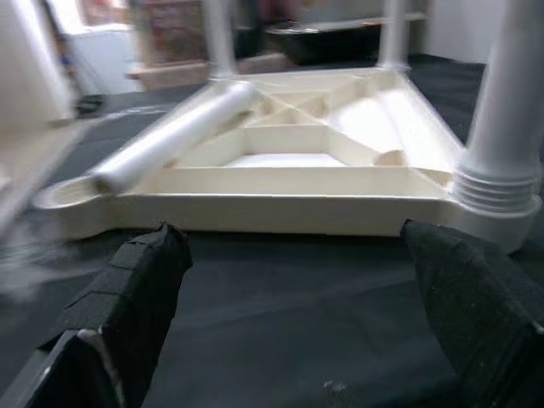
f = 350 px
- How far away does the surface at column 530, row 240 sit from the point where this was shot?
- about 22.7 centimeters
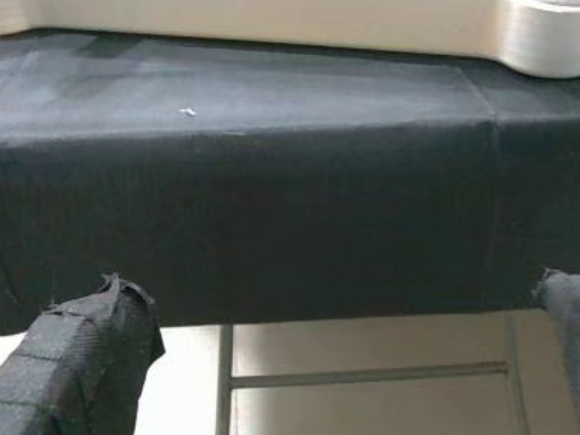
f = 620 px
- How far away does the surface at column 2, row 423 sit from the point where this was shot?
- about 6.4 centimeters
